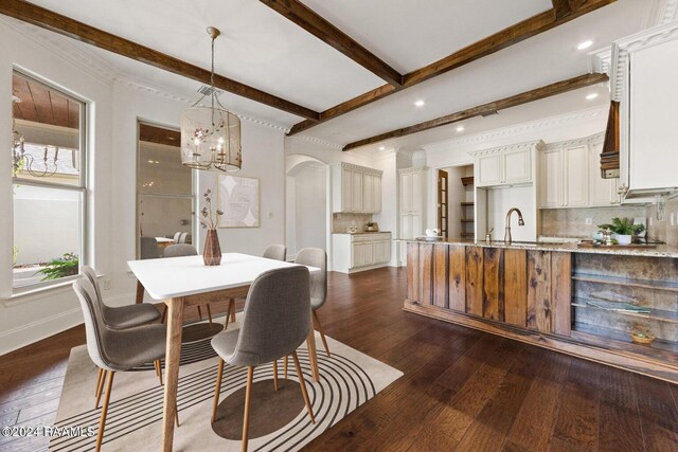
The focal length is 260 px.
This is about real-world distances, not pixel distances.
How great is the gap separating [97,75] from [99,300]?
3.20 m

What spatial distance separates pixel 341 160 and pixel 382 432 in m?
6.06

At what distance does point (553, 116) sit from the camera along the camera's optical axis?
15.8ft

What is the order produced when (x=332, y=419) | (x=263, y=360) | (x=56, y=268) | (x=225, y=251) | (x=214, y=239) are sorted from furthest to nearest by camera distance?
(x=225, y=251)
(x=56, y=268)
(x=214, y=239)
(x=332, y=419)
(x=263, y=360)

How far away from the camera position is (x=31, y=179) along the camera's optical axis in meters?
2.68

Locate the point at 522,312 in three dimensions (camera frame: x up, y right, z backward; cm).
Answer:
(-86, 182, -259)

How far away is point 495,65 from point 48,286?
5.65 metres

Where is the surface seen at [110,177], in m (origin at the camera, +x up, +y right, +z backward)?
(0.63, -2.97, -3.41)

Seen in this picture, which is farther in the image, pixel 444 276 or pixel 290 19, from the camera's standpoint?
pixel 444 276

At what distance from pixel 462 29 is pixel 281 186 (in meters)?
3.75

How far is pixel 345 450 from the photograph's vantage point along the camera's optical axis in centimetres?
135

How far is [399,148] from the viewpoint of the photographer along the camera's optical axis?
6875 millimetres

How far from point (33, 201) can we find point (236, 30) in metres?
2.75

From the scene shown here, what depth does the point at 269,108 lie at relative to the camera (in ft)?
14.6

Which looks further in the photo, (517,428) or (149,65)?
(149,65)

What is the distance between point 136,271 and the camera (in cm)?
199

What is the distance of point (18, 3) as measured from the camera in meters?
2.29

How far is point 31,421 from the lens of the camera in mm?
1562

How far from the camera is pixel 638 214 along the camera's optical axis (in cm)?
418

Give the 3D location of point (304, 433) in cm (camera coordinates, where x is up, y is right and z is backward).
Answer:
(-116, -19, -146)

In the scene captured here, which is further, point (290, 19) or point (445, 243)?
point (445, 243)

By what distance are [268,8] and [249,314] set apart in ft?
8.72

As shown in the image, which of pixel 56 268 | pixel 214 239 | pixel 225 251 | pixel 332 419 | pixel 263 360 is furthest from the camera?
pixel 225 251
